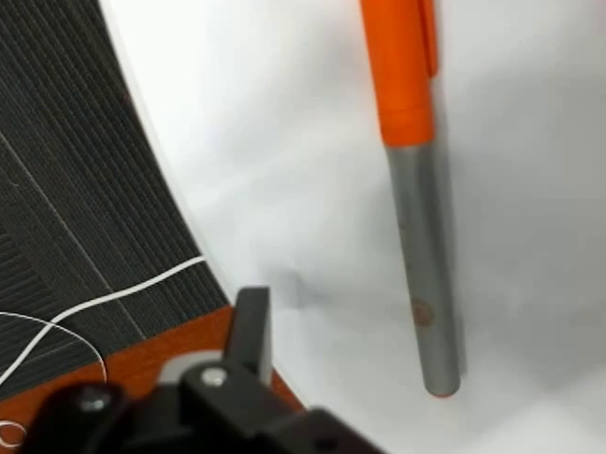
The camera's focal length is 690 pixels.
Q1. Estimate, in the real 3D scene, the distance from the spot at pixel (356, 172) to the orange pen located at (411, 139).
A) 3.6 cm
B) 9.3 cm
C) 2.2 cm
D) 5.8 cm
A1. C

Q2. So how far away from us is the round white table located at (532, 179) in this picture?
A) 152.1 cm
B) 18.6 cm
C) 75.5 cm
D) 37.5 cm
A2. B

Q3. Which one is closer up, the spot at pixel (97, 377) or the spot at pixel (356, 172)?
A) the spot at pixel (356, 172)
B) the spot at pixel (97, 377)
A3. A

Q4. Quick check: how far is the spot at pixel (263, 204) from the round white table located at (532, 179)?
A) 7.4 cm
B) 4.2 cm
C) 13.2 cm
D) 2.4 cm
A4. A

